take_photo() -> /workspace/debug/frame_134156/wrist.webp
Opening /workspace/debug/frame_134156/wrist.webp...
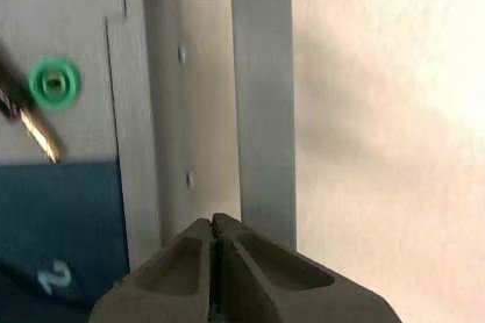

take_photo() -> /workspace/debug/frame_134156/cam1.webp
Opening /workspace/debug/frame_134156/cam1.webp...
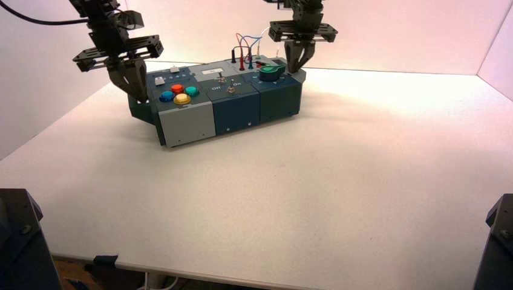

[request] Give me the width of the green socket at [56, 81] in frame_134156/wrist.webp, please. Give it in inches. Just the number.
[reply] 0.5
